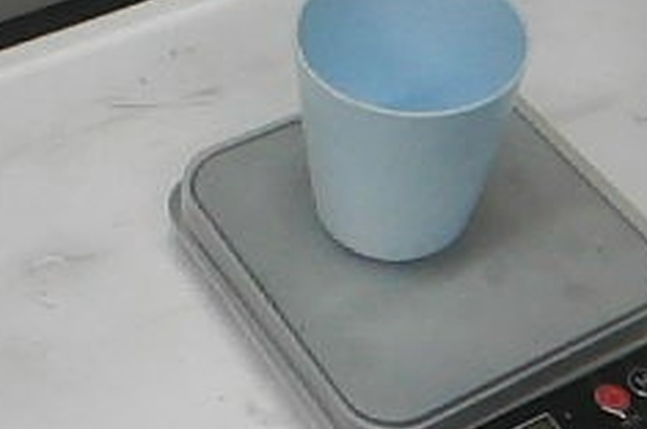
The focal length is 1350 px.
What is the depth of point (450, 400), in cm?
43.6
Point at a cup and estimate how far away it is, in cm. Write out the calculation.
Location: (411, 50)
Endpoints: (304, 111), (510, 111)
Apparent span = 510 − 304 = 206 px
Actual span ≈ 6.4 cm
Depth = focal length × actual span ÷ apparent span = 1350 × 6.4 ÷ 206 = 41.9 cm
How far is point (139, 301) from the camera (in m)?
0.505
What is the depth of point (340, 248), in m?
0.473
